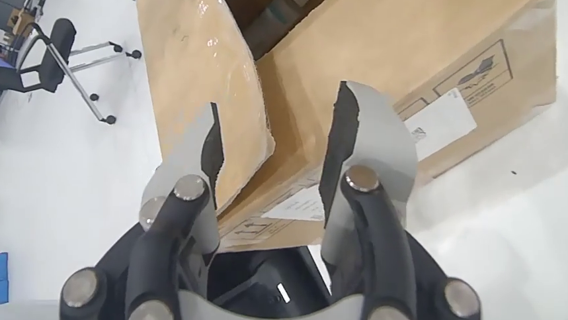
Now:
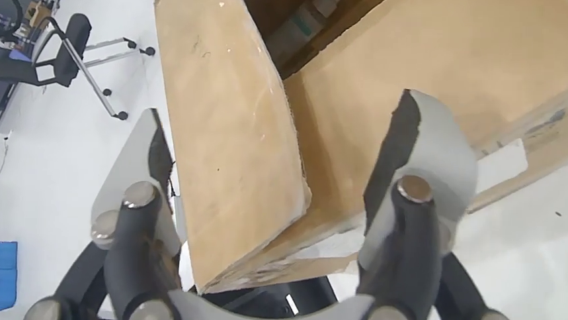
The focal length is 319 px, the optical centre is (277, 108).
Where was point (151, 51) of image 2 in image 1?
[137, 54]
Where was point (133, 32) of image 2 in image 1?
[118, 36]
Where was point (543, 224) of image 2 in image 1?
[503, 184]
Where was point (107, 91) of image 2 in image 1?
[94, 95]
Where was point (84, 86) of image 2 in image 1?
[70, 91]
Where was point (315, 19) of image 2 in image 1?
[291, 8]
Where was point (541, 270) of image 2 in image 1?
[503, 227]
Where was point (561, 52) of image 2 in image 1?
[481, 6]
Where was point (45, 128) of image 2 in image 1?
[32, 136]
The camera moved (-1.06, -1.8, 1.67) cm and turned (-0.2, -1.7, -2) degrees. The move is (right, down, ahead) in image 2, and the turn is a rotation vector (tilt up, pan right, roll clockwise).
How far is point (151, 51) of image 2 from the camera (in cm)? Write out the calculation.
Match in image 1: (137, 54)
Lens distortion: small
Corrected for the turn = (137, 54) rotated by (0.2, 1.7, 2) degrees = (150, 49)
Shift in y = 49 − 51 = -2 px, too small to triangulate
Depth ≈ 211.8 cm
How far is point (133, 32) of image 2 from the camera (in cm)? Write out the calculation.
Match in image 1: (118, 36)
Lens distortion: small
Corrected for the turn = (118, 36) rotated by (0.2, 1.7, 2) degrees = (132, 31)
Shift in x = 132 − 133 = -1 px, too small to triangulate
Depth ≈ 242.9 cm
